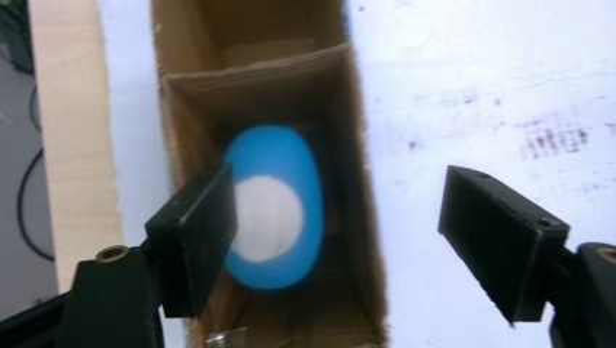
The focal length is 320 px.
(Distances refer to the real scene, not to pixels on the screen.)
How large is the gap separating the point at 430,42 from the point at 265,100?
0.218 m

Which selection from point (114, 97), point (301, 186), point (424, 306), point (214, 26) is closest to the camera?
point (301, 186)

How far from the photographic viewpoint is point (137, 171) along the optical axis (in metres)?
0.323

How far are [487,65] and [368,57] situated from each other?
0.418 ft

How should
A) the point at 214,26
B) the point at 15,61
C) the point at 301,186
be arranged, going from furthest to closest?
the point at 15,61
the point at 214,26
the point at 301,186

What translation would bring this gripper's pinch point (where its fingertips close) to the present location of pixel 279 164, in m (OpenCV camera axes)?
(-0.024, -0.012, 0.045)

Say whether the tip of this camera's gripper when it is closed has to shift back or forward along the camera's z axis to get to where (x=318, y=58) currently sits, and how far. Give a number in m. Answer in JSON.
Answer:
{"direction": "forward", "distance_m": 0.049}

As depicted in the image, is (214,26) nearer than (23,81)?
Yes

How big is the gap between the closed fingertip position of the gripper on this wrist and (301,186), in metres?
0.048

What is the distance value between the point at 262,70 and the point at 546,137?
31.9cm

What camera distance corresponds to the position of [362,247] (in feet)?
0.594

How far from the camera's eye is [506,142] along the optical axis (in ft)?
1.068

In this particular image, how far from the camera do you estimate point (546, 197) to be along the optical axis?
0.322 meters

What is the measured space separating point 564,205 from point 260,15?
1.164 feet

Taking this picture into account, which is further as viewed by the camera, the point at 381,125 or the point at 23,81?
the point at 23,81

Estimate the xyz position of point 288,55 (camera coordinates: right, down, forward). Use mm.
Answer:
(-21, -123, 326)

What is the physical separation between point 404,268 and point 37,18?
0.483 metres

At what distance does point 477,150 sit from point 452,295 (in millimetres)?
149

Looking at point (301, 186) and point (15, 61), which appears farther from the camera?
point (15, 61)

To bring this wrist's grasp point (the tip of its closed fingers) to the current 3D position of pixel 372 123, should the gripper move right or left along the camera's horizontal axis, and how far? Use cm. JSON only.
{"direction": "right", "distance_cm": 5.6}

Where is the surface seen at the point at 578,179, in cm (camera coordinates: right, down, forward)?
(28.0, 0.5, 32.4)

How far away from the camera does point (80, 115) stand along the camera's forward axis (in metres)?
0.342

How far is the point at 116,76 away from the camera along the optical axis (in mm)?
332

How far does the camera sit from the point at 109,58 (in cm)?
33.3

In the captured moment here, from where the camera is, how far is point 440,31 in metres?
0.334

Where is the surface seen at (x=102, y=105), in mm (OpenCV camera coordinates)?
(-225, -76, 342)

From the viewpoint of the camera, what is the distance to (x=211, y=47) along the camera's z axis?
272mm
